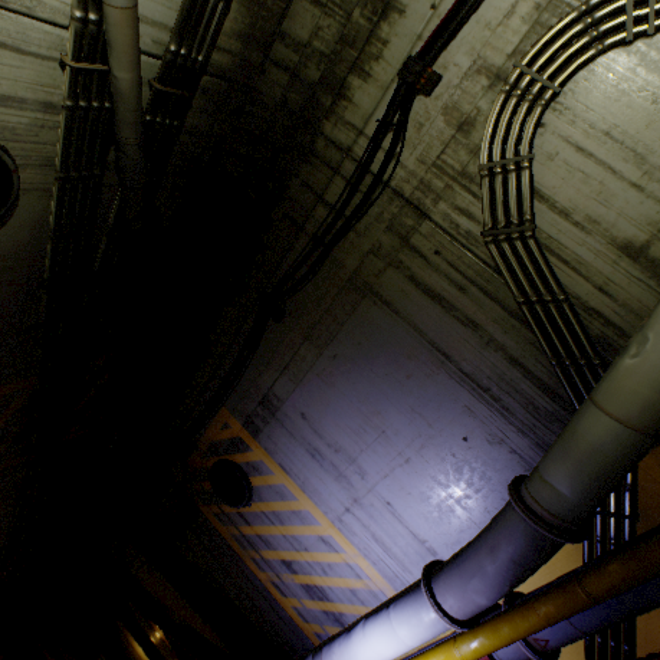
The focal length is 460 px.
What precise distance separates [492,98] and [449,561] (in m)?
4.30

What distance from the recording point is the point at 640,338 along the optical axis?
10.9 feet

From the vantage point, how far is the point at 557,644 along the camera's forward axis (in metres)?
4.49

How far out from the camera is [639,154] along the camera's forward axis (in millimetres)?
4027

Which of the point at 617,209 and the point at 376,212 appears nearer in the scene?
the point at 617,209

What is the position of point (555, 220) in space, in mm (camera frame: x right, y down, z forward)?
(1972, -955, 4376)

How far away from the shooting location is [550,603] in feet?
13.3

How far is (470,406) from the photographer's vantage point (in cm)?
509

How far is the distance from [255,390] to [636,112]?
16.3 feet

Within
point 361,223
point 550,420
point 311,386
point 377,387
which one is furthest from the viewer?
point 311,386

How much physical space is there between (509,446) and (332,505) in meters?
2.53

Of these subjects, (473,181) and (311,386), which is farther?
(311,386)

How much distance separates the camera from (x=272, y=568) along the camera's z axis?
23.4ft

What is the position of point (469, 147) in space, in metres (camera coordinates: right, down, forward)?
(1.27, -1.70, 4.55)

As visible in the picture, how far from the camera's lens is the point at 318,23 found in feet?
15.8

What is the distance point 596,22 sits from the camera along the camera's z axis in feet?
12.8

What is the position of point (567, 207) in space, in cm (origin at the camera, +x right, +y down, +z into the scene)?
(204, -105, 432)

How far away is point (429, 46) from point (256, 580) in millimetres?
7639

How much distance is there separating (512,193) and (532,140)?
448 millimetres

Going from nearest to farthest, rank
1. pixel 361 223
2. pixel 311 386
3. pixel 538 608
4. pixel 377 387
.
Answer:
pixel 538 608 → pixel 361 223 → pixel 377 387 → pixel 311 386

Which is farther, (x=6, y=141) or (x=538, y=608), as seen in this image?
(x=538, y=608)

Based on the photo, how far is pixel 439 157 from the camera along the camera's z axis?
15.4 feet

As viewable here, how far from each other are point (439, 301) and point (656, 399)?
2.14 metres
